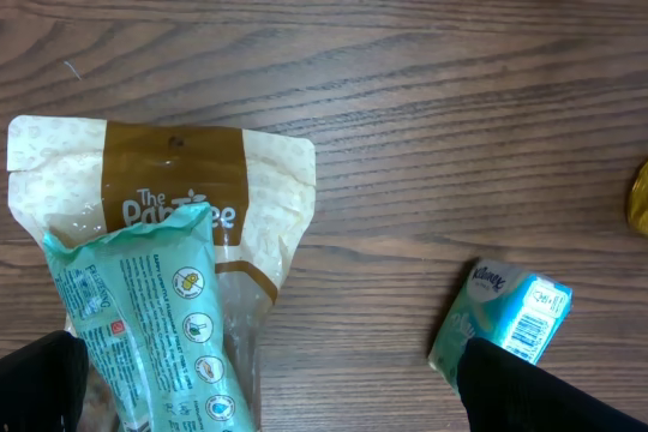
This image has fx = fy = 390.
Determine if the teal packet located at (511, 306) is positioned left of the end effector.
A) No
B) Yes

A)

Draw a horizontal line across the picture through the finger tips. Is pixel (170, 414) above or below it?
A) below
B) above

A)

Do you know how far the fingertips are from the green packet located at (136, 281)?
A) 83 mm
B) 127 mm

A)

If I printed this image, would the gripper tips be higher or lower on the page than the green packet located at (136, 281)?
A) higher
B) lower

B)

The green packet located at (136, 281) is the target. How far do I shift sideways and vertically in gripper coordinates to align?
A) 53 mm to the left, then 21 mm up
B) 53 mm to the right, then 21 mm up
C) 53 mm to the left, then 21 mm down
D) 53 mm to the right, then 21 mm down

C)

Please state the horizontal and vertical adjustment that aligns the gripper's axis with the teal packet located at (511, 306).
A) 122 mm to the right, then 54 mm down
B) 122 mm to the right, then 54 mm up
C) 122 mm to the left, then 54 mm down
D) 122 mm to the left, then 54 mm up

A)

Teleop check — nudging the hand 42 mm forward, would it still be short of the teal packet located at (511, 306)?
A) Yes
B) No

A)

